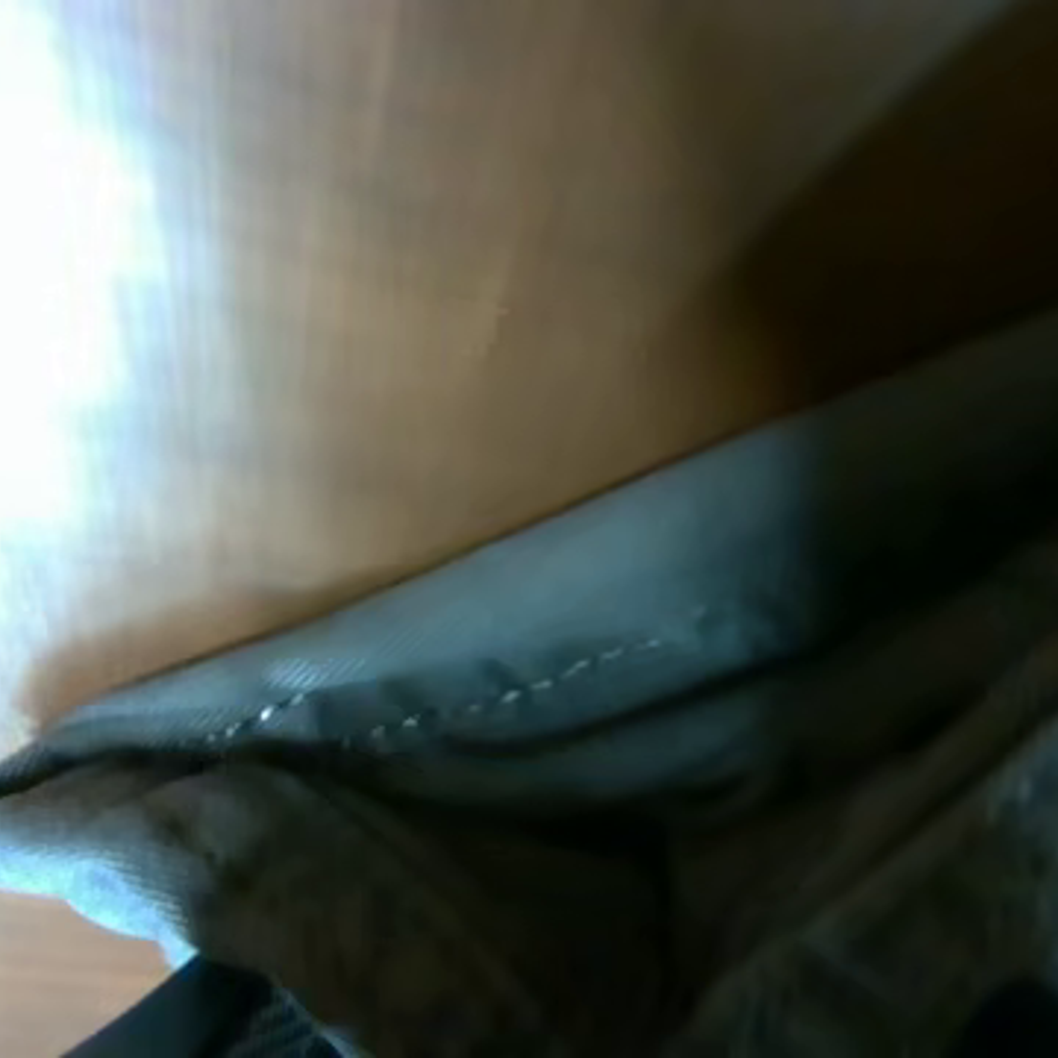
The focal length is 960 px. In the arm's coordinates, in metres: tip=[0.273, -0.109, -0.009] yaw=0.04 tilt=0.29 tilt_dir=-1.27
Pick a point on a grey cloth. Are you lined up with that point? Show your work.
Grey cloth: pixel (1033, 671)
Where the gripper would land: (604, 868)
Gap right in the image: about 0.035 m
Gap up in the image: about 0.029 m
Image right, in the arm's axes = (cos(yaw), sin(yaw)) = (cos(0.04), sin(0.04)) = (0.999, 0.040)
Image up, in the arm's axes = (-sin(yaw), cos(yaw)) = (-0.040, 0.999)
Move = gap right * image right + gap up * image up = 0.035 * (0.999, 0.040) + 0.029 * (-0.040, 0.999) = (0.034, 0.030) m
Goal = tip + move = (0.273, -0.109) + (0.034, 0.030) = (0.307, -0.079) m
Distance to move = sqrt(0.034^2 + 0.030^2) = 0.045 m
Lined up (within 0.02 m)? 0.045 >= 0.02, so no
